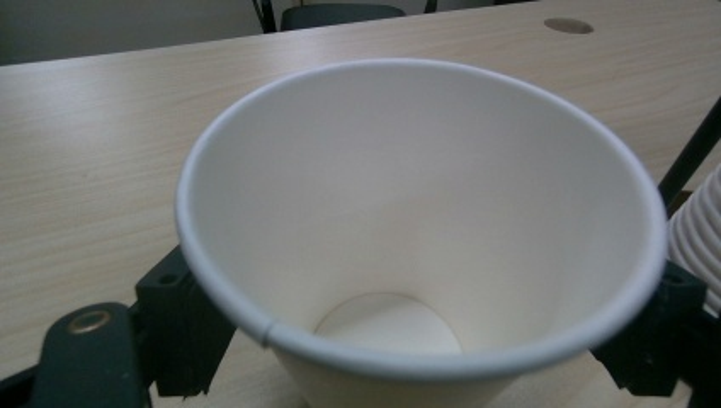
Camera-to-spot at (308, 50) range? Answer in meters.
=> 0.328
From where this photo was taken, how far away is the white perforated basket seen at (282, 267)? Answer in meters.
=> White perforated basket not found
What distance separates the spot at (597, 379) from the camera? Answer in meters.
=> 0.124
